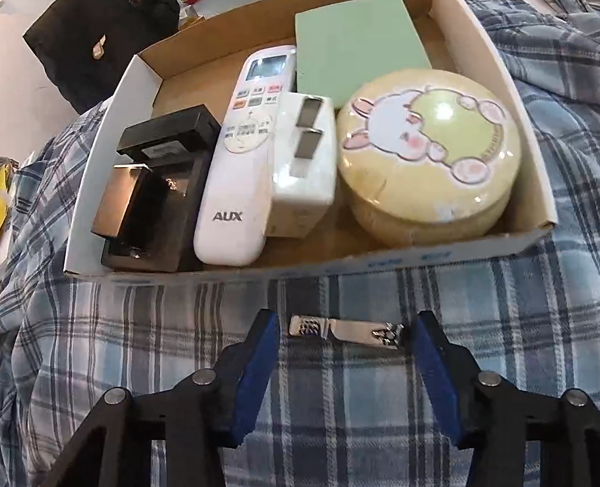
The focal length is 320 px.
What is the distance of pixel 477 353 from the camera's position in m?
0.109

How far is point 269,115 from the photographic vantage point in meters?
0.160

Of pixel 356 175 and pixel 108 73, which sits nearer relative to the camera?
pixel 356 175

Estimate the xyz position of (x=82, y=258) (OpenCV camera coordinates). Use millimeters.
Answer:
(-134, 10, 160)

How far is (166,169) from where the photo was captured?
17.6 centimetres

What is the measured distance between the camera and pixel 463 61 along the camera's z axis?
0.451 feet

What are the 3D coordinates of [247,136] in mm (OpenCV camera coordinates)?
(-29, -57, 160)

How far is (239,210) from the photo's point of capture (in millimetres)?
148

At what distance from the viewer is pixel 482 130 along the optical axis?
3.51 inches

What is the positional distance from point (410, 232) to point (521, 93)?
13.5 centimetres

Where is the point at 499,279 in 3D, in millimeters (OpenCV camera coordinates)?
(85, 16, 115)

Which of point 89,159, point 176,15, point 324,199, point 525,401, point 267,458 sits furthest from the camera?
point 176,15

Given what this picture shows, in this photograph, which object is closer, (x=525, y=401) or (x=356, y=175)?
(x=525, y=401)

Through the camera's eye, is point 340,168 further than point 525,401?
Yes

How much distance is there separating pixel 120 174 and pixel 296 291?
116 millimetres

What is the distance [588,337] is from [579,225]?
0.055 m

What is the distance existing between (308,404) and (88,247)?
156 millimetres

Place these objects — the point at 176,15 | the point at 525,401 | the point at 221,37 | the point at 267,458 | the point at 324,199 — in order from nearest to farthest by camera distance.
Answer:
the point at 525,401 → the point at 324,199 → the point at 267,458 → the point at 221,37 → the point at 176,15

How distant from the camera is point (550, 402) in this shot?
2.12 inches

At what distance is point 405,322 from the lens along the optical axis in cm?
12.4

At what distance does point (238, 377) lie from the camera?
8.1 centimetres

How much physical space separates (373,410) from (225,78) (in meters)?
0.226

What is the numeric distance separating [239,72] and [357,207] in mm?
159
